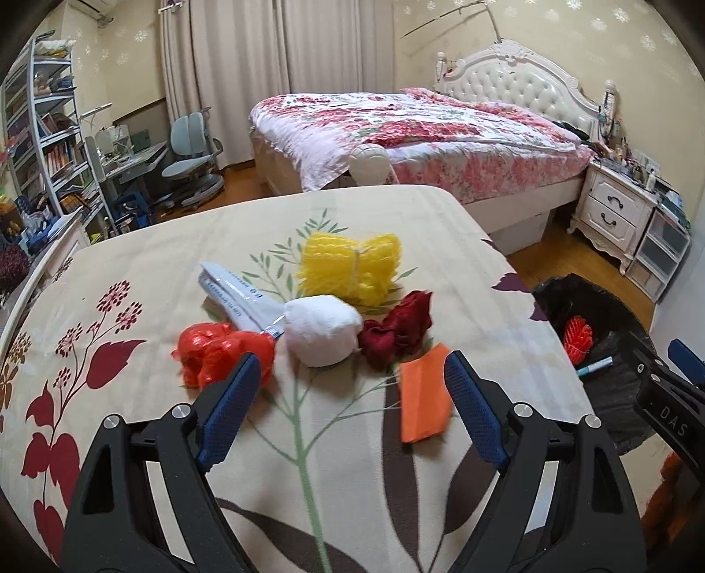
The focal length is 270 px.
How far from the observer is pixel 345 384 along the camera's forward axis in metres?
0.159

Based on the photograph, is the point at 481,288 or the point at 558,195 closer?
the point at 481,288

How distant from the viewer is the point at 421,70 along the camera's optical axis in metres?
2.390

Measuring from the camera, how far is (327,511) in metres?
0.102

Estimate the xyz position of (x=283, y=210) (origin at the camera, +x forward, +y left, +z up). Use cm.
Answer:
(33.3, 9.1, 9.5)

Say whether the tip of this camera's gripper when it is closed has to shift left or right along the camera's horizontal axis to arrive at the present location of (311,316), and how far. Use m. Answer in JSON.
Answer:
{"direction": "left", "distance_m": 0.024}

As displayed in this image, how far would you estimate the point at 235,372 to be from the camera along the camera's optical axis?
94mm

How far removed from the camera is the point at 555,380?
0.488 feet

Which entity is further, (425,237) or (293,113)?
(293,113)

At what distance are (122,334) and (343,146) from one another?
1.901 feet

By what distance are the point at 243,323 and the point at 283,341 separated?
0.103 feet

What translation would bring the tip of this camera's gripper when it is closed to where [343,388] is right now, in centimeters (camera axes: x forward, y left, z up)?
(2.6, 0.6, -2.8)

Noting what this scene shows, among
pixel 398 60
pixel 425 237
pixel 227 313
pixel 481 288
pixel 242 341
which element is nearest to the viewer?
pixel 242 341

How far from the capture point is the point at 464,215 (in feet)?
1.037

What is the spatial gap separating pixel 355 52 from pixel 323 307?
3.239m

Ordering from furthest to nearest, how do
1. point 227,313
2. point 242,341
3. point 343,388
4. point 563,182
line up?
point 563,182
point 227,313
point 343,388
point 242,341

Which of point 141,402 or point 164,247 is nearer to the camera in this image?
point 141,402

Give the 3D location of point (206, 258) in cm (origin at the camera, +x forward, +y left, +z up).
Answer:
(26.4, 15.9, 2.8)

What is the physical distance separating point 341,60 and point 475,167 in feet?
8.372

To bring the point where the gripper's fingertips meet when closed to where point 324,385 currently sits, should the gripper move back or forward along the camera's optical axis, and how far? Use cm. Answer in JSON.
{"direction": "forward", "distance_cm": 2.9}

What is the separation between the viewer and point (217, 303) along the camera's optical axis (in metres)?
0.193

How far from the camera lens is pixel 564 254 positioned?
1256 millimetres

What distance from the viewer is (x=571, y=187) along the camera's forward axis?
1.149 m

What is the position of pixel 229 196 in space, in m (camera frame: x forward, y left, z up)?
(2.010, 1.031, 0.734)

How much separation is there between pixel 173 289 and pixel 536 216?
1509mm

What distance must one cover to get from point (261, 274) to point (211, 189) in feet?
7.291

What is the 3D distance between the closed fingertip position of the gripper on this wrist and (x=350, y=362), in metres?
0.043
